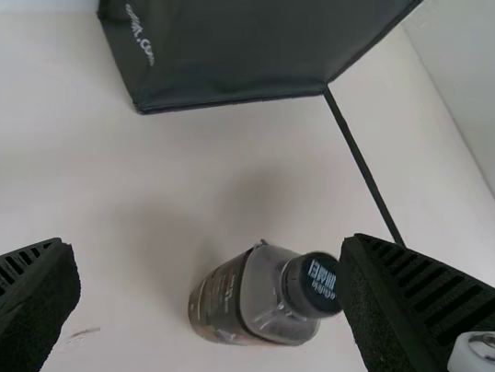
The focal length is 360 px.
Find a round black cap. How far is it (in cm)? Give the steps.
Position in the image: (309, 278)
Edge pixels: (309, 254), (312, 318)
Size in the image = √((312 − 309)² + (318 − 254)²) = 64 px
Physical size ≈ 3.7 cm
Depth = focal length × physical size / size in the image = 360 × 3.7 / 64 = 20.8 cm
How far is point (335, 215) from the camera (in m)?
0.46
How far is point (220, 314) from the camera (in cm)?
26.9
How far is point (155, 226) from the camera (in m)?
0.35
